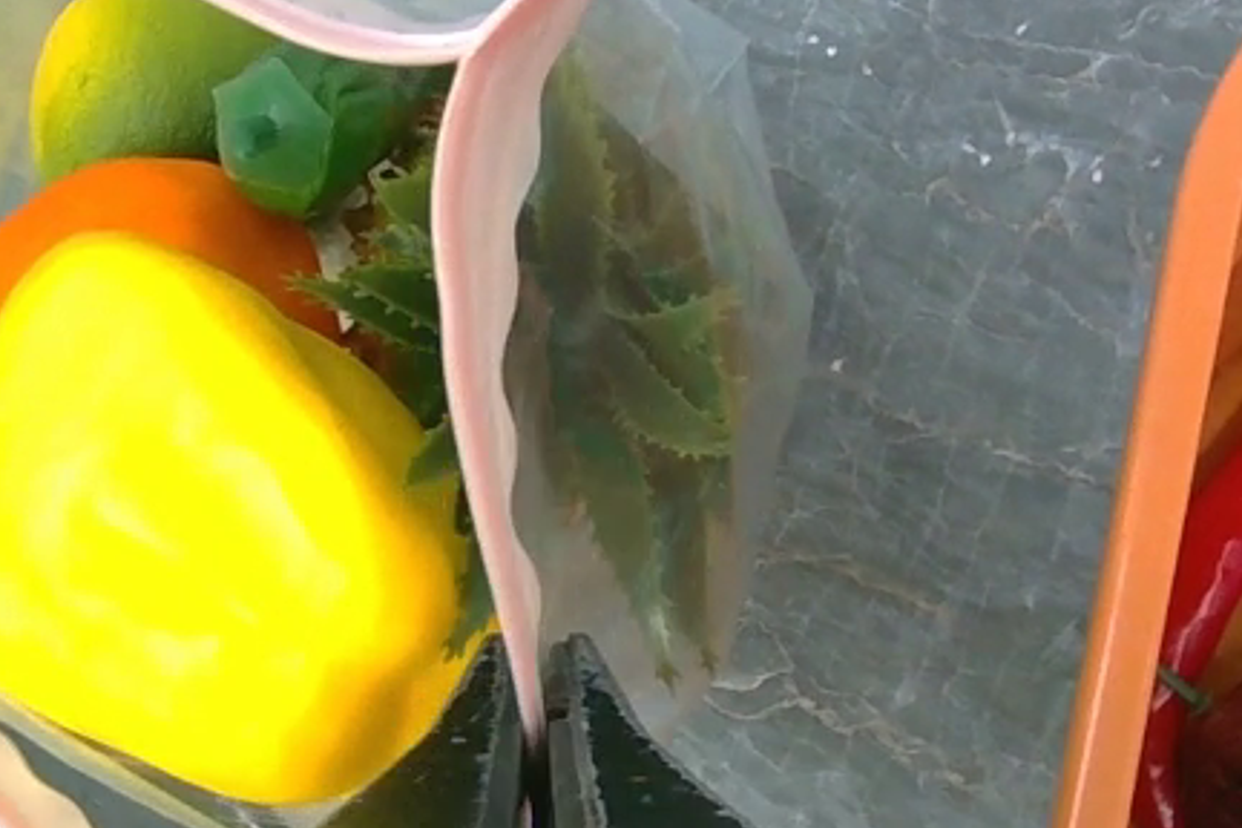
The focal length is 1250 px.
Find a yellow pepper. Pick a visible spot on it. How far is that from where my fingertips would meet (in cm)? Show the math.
Where the fingertips would meet: pixel (538, 659), depth ≈ 15.0 cm
Yellow pepper: pixel (179, 550), depth ≈ 15.4 cm
Forward = object depth - fingertip depth = 15.4 - 15.0 = 0.4 cm
Right of the fingertips ≈ -4.4 cm
Down from the fingertips ≈ -1.3 cm
Distance = sqrt(forward^2 + right^2 + down^2) = sqrt(0.4^2 + (-4.4)^2 + (-1.3)^2) = 4.6 cm
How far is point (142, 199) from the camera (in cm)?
21.6
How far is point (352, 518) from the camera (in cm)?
15.2
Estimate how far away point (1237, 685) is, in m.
0.262
